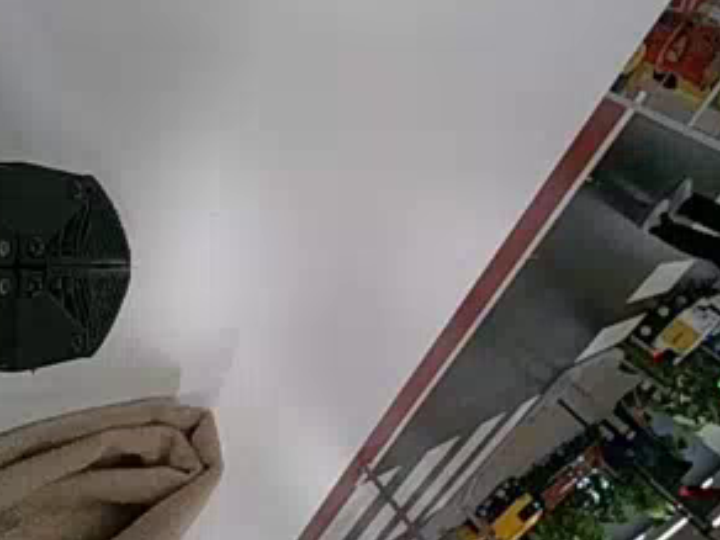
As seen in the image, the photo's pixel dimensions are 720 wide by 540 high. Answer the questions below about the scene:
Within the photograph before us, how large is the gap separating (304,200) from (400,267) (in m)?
0.139

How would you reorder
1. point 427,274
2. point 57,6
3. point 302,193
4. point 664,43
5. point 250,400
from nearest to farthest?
1. point 57,6
2. point 302,193
3. point 250,400
4. point 427,274
5. point 664,43

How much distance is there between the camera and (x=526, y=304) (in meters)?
3.831

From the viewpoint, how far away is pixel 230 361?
13.57 inches

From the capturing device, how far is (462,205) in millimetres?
414

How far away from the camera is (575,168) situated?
9.362ft

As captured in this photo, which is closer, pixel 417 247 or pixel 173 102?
pixel 173 102

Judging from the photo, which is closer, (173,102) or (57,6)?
(57,6)

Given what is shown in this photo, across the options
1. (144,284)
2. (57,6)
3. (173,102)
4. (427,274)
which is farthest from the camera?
(427,274)

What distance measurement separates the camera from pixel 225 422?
0.391 metres

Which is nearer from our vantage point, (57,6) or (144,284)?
(57,6)

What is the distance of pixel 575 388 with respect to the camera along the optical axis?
741.3cm

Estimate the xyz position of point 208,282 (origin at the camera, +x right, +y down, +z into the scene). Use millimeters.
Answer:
(-83, 7, 283)

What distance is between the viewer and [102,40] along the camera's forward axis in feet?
0.567

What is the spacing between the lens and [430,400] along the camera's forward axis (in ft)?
12.420

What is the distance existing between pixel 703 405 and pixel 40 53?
9834 millimetres

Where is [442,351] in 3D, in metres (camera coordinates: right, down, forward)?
(0.491, 0.494, 3.319)

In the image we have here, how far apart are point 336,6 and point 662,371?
9237mm

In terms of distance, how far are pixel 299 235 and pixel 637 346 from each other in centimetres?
887.9

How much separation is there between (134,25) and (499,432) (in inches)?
248.63

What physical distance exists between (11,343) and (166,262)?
12.8 centimetres

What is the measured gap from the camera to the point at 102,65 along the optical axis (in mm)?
178

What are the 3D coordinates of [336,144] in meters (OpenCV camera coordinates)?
(-0.013, -0.067, 0.282)
